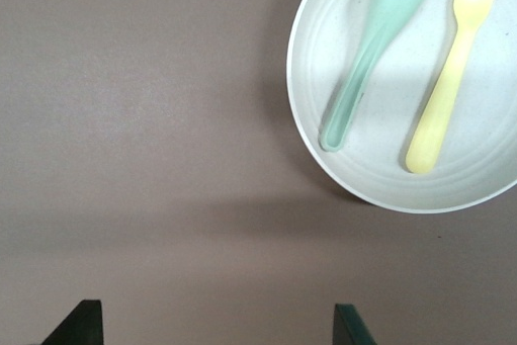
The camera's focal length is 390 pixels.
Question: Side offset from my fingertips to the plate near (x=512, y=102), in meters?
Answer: right: 0.208 m

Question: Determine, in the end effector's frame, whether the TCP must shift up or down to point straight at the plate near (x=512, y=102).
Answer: up

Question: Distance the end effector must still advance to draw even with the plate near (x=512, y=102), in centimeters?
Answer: about 13.1 cm

